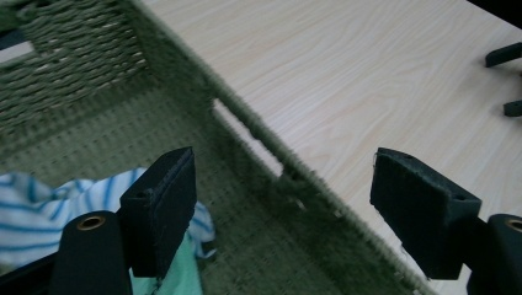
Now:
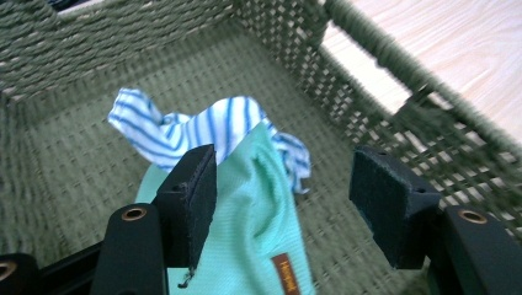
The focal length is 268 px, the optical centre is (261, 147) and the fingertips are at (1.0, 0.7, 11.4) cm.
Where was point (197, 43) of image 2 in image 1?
[108, 99]
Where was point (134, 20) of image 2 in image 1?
[29, 83]
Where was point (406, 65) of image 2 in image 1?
[271, 142]
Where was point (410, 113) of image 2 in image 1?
[286, 183]
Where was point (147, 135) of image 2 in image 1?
[13, 228]
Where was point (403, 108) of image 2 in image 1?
[281, 176]
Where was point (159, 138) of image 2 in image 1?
[35, 225]
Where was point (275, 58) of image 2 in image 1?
[187, 111]
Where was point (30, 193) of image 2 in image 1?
out of view
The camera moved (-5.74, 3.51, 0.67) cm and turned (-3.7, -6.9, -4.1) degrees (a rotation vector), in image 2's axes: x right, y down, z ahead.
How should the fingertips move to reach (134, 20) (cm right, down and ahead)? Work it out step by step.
Match in image 1: (29, 83)
Lens distortion: small
Corrected for the turn = (29, 83) rotated by (3.7, 6.9, 4.1) degrees = (82, 57)
Shift in x = 82 − 134 = -52 px
Pixels from centre = 82 − 261 = -179 px
Depth = (focal length × move right − pixels from centre × move ahead) / shift = (268 × (-5.74) − (-179) × 0.67) / (-52) = (-1538.32 − (-119.93)) / (-52) = -1418.39 / (-52) = 27.3 cm
Right of the camera ≈ -13.0 cm
Down from the camera ≈ -13.1 cm
Offset = (right, down, depth) − fingertips = (-13.0, -13.1, 27.3) − (1.0, 0.7, 11.4) = (-14.0, -13.8, 15.9) cm
Is that point where the fingertips would close? no
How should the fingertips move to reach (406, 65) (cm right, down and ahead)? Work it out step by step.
Match in image 1: (271, 142)
Lens distortion: small
Corrected for the turn = (271, 142) rotated by (3.7, 6.9, 4.1) degrees = (305, 126)
Shift in x = 305 − 406 = -101 px
Pixels from centre = 305 − 261 = 44 px
Depth = (focal length × move right − pixels from centre × move ahead) / shift = (268 × (-5.74) − 44 × 0.67) / (-101) = (-1538.32 − 29.48) / (-101) = -1567.8 / (-101) = 15.5 cm
Right of the camera = (x − centre x) × depth / focal length = (406 − 261) × 15.5 / 268 = 8.4 cm
Down from the camera = (y − centre y) × depth / focal length = (65 − 147) × 15.5 / 268 = -4.7 cm
Offset = (right, down, depth) − fingertips = (8.4, -4.7, 15.5) − (1.0, 0.7, 11.4) = (7.4, -5.4, 4.1) cm
Is that point where the fingertips would close? no
